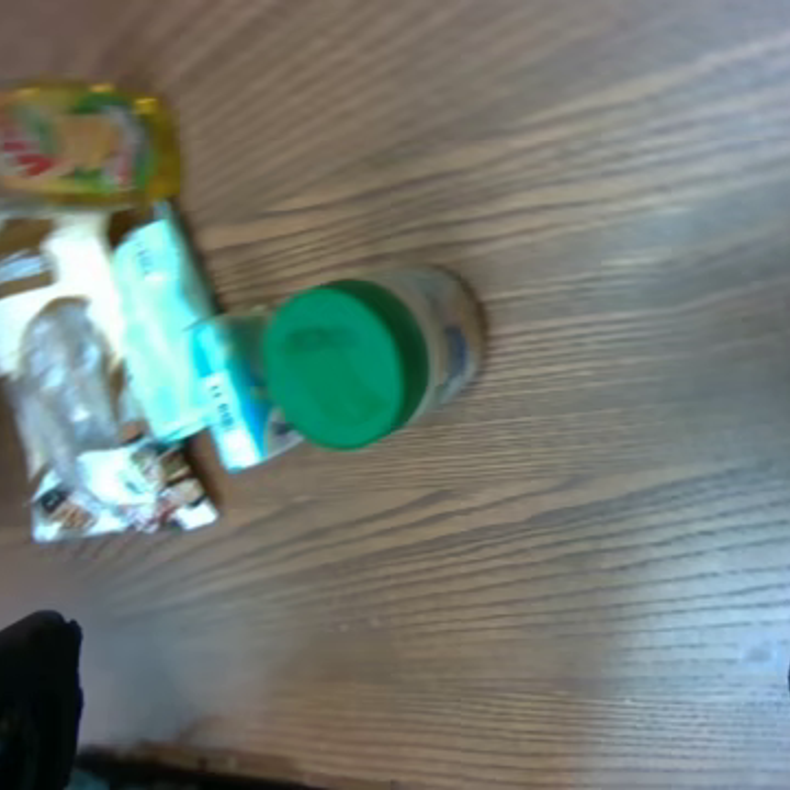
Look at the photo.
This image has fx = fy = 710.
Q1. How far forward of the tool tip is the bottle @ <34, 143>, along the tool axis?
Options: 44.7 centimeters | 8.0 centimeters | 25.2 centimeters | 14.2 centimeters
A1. 25.2 centimeters

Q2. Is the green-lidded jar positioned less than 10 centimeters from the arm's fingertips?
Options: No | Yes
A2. No

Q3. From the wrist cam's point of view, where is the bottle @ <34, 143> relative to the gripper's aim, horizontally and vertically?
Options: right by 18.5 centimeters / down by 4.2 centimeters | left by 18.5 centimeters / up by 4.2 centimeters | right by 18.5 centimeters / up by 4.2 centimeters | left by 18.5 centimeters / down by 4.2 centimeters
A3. left by 18.5 centimeters / up by 4.2 centimeters

